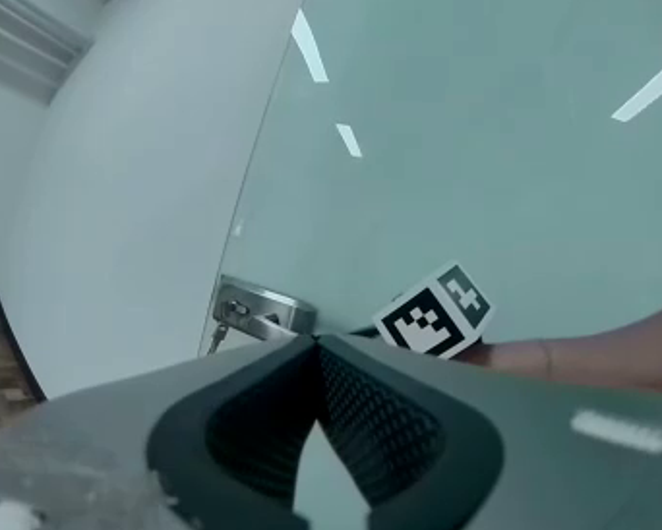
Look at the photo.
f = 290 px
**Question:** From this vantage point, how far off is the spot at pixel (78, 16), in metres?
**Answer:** 1.141m

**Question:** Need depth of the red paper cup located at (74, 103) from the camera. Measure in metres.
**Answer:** I'd need a view that shows the red paper cup, and this one doesn't.

